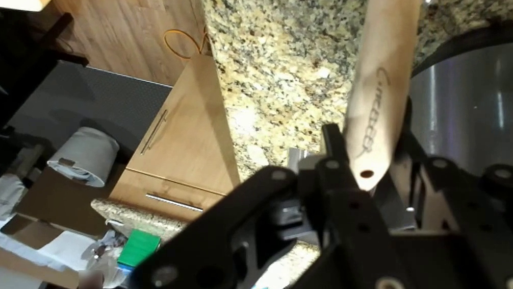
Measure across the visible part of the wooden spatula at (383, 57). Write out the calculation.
Actual size ≈ 2.0 cm
Opposite edges: (359, 53), (412, 62)
Size in the image = √((412 − 359)² + (62 − 53)²) = 54 px
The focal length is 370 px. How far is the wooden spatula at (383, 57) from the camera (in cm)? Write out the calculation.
Distance = focal length × actual size ÷ size in the image = 370 × 2.0 ÷ 54 = 13.7 cm
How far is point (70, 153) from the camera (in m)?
2.874
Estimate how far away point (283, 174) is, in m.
0.120
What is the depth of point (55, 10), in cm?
190.8
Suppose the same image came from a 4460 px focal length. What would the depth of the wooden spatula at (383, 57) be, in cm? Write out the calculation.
Distance = focal length × actual size ÷ size in the image = 4460 × 2.0 ÷ 54 = 165.2 cm
